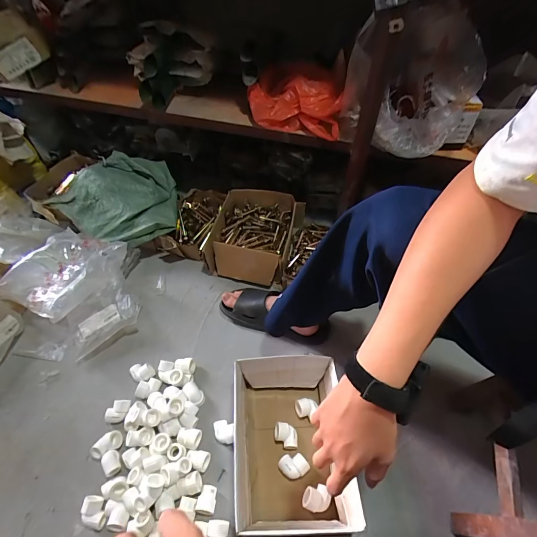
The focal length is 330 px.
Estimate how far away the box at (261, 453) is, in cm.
63.0
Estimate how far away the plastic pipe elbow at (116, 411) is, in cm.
70.4
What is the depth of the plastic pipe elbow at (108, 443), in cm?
66.5
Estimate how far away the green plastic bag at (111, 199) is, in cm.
91.8
